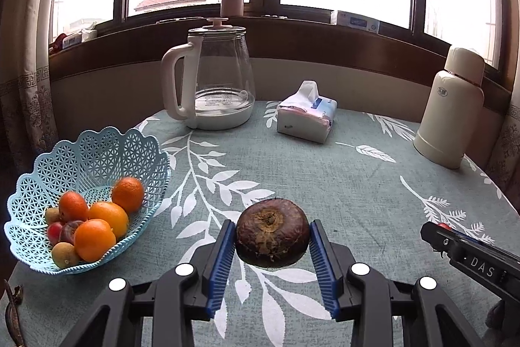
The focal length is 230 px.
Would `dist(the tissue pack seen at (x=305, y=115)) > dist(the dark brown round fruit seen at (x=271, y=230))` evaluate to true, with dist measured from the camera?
yes
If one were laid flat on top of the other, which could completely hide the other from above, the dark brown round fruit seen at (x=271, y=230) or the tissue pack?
the tissue pack
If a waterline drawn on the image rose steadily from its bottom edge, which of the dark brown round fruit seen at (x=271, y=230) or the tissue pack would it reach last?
the tissue pack
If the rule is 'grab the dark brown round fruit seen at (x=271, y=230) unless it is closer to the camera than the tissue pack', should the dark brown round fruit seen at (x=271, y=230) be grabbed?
no
